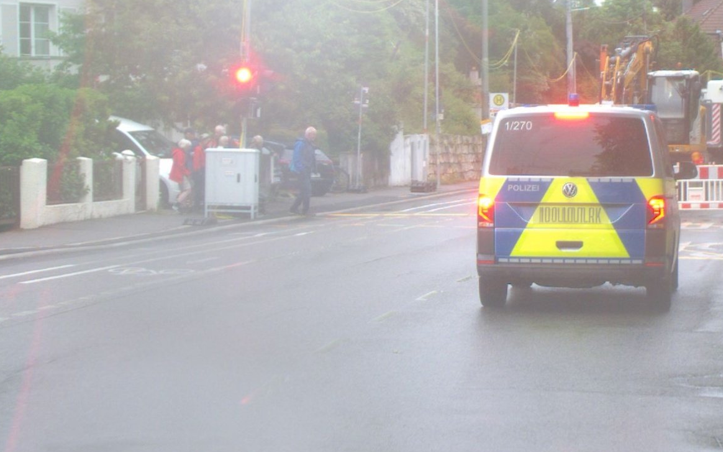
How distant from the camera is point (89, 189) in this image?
37.7 meters

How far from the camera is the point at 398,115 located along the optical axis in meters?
62.1

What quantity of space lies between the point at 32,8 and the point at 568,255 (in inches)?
1441

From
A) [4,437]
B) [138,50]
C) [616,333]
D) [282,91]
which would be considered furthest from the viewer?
[138,50]

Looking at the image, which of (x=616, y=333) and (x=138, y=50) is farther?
(x=138, y=50)

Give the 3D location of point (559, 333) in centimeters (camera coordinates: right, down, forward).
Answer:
(165, 88, 1765)

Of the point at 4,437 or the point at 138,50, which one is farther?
the point at 138,50

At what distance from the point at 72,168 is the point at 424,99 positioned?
37.1m

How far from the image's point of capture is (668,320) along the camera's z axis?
764 inches

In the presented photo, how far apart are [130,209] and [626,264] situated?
21.2 meters

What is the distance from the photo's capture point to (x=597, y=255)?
19547 millimetres

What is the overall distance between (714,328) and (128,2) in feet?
136

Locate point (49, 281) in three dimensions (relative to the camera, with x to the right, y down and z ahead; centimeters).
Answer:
(-334, 59, 2293)

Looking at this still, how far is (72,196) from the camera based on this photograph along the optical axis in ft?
123

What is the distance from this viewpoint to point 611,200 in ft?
64.1

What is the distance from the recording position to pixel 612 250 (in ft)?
64.0

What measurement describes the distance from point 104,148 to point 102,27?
9687 mm

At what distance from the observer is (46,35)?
181ft

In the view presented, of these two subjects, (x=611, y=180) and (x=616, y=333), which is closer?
(x=616, y=333)

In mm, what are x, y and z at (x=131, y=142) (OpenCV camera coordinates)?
(-4374, -1572, 40651)

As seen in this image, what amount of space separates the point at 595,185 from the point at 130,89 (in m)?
30.0

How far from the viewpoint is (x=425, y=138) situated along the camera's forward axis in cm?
6659

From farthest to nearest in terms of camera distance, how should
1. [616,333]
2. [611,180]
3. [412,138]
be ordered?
[412,138] → [611,180] → [616,333]
